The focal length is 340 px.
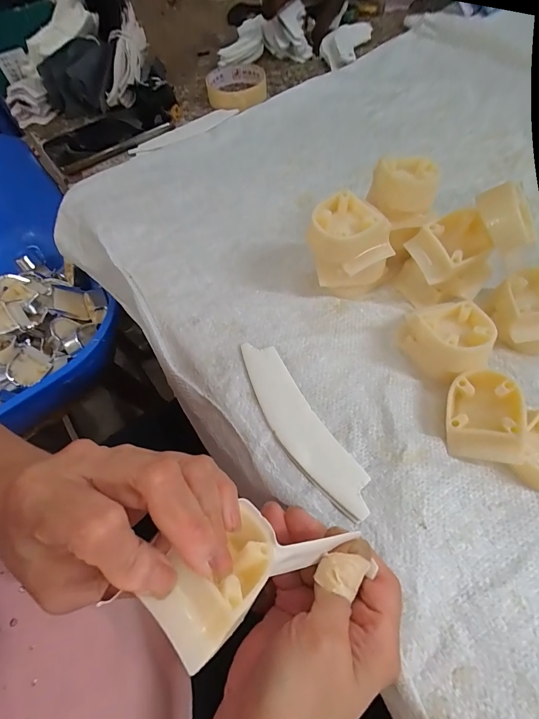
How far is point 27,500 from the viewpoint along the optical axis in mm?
123

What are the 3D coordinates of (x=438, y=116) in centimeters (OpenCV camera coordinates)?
(22.9, -32.9, 45.7)

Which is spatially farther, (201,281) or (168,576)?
(201,281)

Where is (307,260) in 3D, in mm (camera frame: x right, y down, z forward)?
(38, -99, 339)

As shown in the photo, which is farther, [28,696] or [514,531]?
[514,531]

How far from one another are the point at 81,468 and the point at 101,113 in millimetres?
544

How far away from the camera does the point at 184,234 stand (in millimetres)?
365

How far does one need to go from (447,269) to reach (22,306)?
0.529m

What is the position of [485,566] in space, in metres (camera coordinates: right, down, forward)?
(0.136, 0.130, 0.213)

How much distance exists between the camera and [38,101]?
46.9 cm

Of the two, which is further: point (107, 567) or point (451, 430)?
point (451, 430)

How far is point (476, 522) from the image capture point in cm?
22.5

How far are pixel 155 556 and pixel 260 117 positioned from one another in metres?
0.525

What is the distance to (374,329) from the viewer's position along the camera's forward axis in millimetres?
299

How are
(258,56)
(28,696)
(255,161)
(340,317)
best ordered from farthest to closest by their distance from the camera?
(258,56), (255,161), (340,317), (28,696)

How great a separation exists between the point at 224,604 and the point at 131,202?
405mm

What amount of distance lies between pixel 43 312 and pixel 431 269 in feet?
1.697

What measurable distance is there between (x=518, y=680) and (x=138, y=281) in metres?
0.402

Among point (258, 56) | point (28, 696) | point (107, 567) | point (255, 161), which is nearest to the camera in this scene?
point (107, 567)

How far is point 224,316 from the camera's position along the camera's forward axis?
314 millimetres

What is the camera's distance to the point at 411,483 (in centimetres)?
23.4

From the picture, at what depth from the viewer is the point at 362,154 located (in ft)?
1.374

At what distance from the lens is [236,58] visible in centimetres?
55.1
